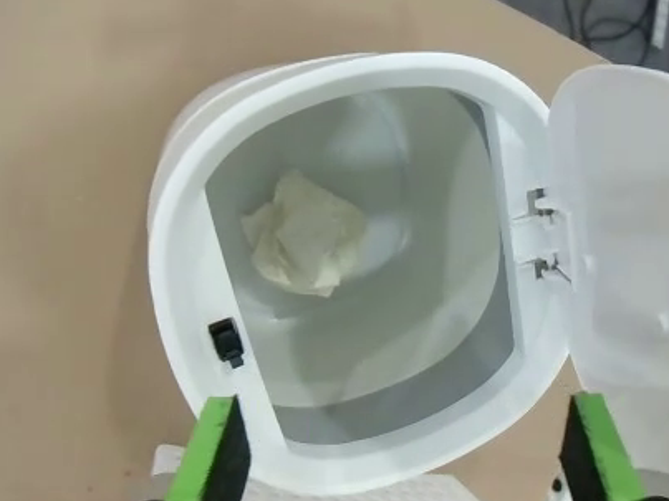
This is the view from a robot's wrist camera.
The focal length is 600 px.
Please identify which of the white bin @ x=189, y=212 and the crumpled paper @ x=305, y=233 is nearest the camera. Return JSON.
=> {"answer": "white bin"}
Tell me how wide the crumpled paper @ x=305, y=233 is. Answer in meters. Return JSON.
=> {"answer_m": 0.05}
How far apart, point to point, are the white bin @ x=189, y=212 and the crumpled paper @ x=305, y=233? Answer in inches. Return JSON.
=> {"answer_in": 5}
